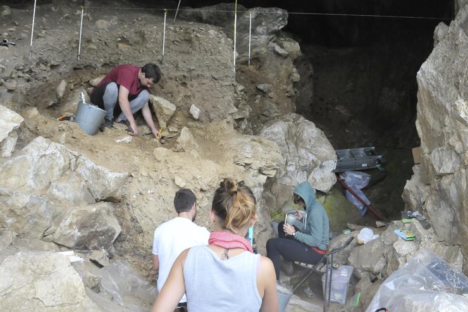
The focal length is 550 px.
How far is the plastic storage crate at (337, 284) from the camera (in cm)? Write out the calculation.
Opposite edges: (341, 264), (341, 304)
Physical size: about 34.9 cm
Apparent size = 304 - 264 = 40 px
Depth = focal length * physical size / apparent size = 550 * 34.9 / 40 = 479.9 cm
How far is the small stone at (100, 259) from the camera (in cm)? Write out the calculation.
Opposite edges: (88, 258), (109, 258)
Physical size: about 16.0 cm
Apparent size = 109 - 88 = 21 px
Depth = focal length * physical size / apparent size = 550 * 16.0 / 21 = 419.0 cm
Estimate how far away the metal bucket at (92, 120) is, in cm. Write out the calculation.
Opposite edges: (76, 110), (103, 123)
Physical size: about 27.4 cm
Apparent size = sqrt((103 - 76)^2 + (123 - 110)^2) = 30 px
Depth = focal length * physical size / apparent size = 550 * 27.4 / 30 = 502.3 cm
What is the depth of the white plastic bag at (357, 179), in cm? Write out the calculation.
Opposite edges: (339, 175), (371, 176)
Physical size: about 42.5 cm
Apparent size = sqrt((371 - 339)^2 + (176 - 175)^2) = 32 px
Depth = focal length * physical size / apparent size = 550 * 42.5 / 32 = 730.5 cm
